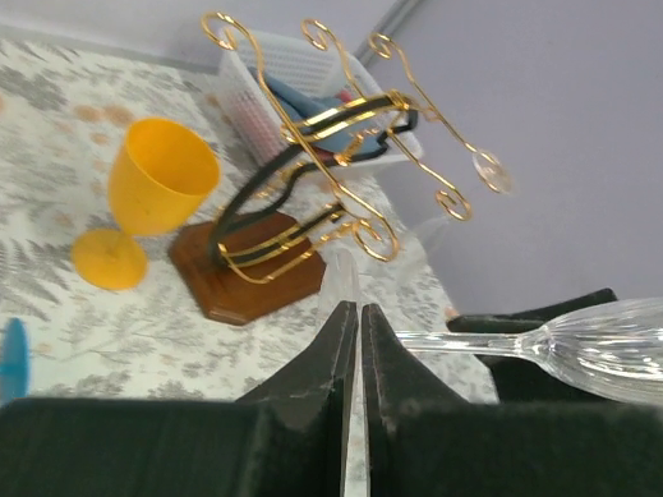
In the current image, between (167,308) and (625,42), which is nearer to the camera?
(167,308)

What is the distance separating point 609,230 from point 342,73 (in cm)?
56.1

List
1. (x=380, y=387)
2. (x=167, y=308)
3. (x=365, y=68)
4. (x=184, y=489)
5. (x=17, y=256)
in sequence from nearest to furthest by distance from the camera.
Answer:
1. (x=184, y=489)
2. (x=380, y=387)
3. (x=17, y=256)
4. (x=167, y=308)
5. (x=365, y=68)

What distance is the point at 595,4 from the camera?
29.12 inches

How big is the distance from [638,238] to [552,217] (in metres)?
0.14

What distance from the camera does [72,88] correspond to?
24.64 inches

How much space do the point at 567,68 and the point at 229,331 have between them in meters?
0.66

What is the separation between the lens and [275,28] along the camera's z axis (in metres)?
0.85

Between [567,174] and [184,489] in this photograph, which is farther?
[567,174]

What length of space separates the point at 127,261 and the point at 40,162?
5.51 inches

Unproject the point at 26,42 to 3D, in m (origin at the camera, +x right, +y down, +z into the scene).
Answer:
(-0.370, -0.250, 0.623)

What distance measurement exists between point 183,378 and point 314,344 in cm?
43.1

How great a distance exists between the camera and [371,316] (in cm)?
12.7

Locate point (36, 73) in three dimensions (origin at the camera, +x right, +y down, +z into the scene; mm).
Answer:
(-348, -207, 606)

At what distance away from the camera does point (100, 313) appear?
0.49m

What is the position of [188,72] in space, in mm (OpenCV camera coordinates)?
(-223, -276, 791)

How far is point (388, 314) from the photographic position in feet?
2.48

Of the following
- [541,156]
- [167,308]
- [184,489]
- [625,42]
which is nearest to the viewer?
[184,489]

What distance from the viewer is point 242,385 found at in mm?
536

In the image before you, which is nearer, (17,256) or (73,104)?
(17,256)

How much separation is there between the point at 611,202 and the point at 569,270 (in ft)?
0.43

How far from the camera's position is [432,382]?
85mm

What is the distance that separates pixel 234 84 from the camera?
0.73m
